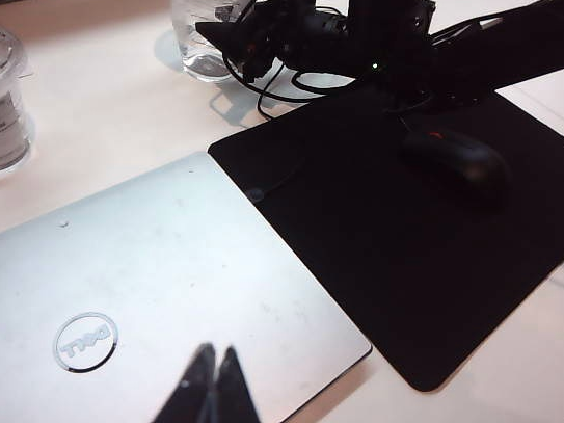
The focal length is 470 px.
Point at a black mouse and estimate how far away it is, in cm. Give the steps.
Location: (468, 167)
Endpoints: (445, 186), (470, 137)
Apparent size = √((470 - 445)² + (186 - 137)²) = 55 px
Real size ≈ 5.7 cm
Distance = focal length · real size / apparent size = 470 · 5.7 / 55 = 48.7 cm
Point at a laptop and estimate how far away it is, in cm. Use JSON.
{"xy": [74, 316], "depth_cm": 32.6}
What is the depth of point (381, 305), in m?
0.375
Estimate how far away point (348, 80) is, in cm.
58.1
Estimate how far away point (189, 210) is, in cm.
39.6
